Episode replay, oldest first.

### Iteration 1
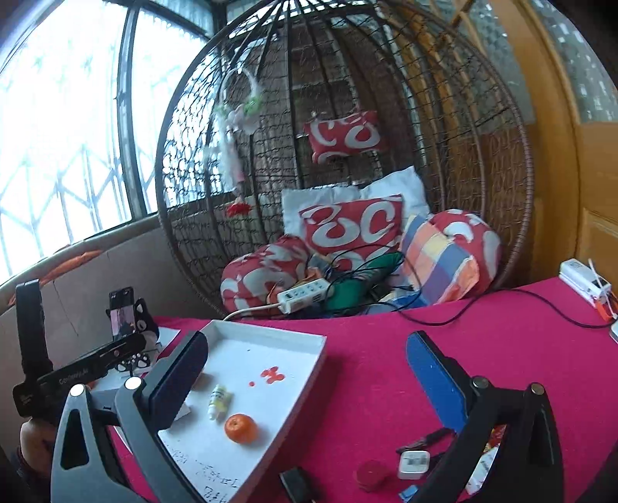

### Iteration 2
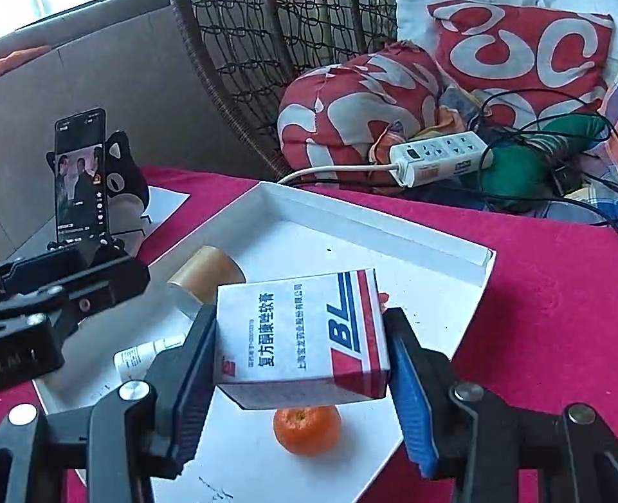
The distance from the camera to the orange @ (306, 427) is 216 mm.
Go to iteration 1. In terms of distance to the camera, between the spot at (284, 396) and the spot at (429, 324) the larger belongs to the spot at (429, 324).
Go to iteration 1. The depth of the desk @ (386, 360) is 322 mm.
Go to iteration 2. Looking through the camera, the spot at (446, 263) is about 316 mm away.
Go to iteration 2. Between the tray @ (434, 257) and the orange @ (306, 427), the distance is 177 mm.
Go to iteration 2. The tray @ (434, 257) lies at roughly 321 mm from the camera.
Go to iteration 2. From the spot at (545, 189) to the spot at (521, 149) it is 68 mm.
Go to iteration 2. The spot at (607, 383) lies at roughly 212 mm from the camera.
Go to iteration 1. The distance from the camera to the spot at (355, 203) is 840 mm.
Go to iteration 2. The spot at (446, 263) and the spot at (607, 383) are 167 mm apart.
